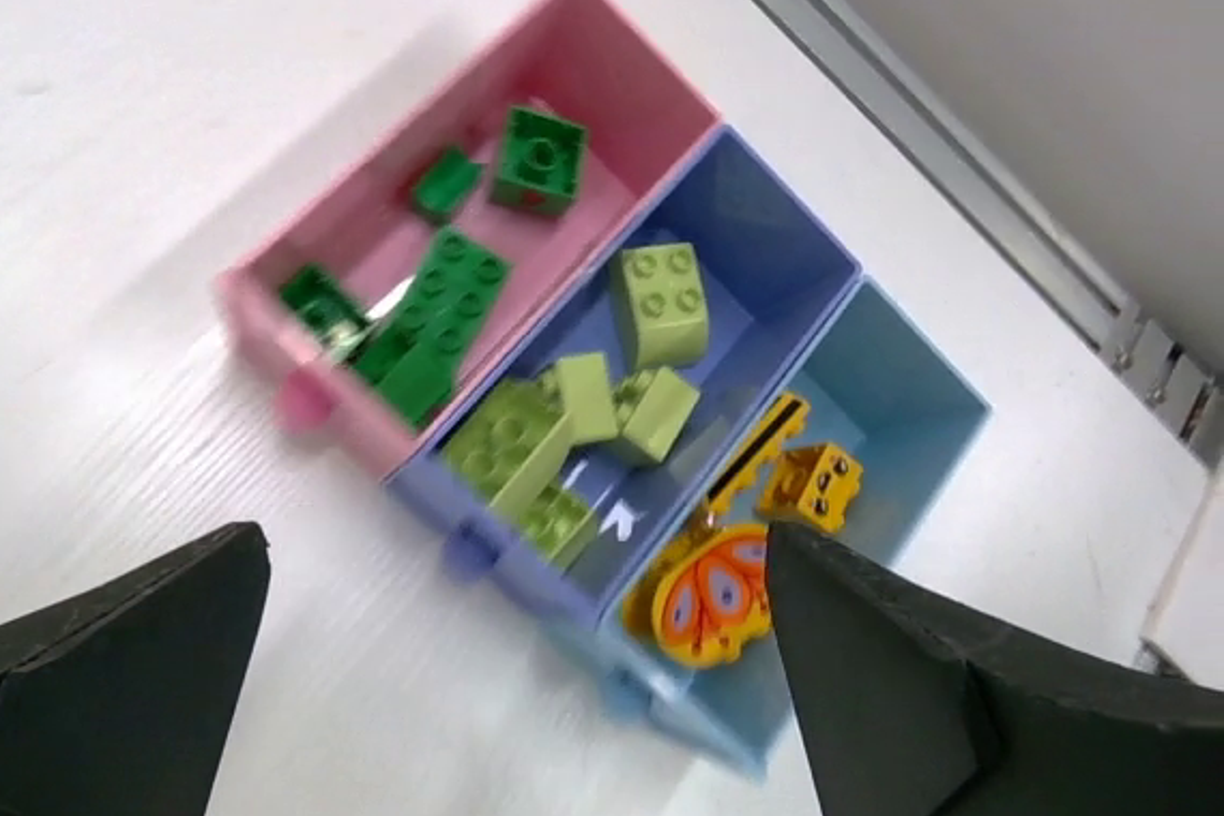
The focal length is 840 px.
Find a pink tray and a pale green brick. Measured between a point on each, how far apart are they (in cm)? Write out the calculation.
Pink tray: pixel (572, 61), depth ≈ 32.0 cm
Pale green brick: pixel (658, 286), depth ≈ 33.4 cm
Offset in the image plane ≈ 9.1 cm
Depth offset = 33.4 - 32.0 = 1.4 cm
Total distance = √(offset in the image plane² + depth offset²) = √(9.1² + 1.4²) = 9.2 cm
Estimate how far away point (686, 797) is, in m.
0.334
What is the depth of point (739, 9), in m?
0.398
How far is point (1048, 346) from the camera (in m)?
0.429
